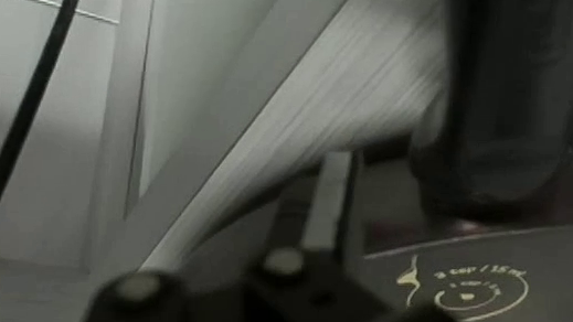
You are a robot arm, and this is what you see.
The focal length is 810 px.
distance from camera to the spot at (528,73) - 12.8 cm.
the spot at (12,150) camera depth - 43.0 cm.
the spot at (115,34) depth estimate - 58.2 cm.
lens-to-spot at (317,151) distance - 28.2 cm.
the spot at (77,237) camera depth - 48.6 cm.
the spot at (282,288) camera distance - 11.4 cm.
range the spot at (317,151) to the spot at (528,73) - 15.7 cm.
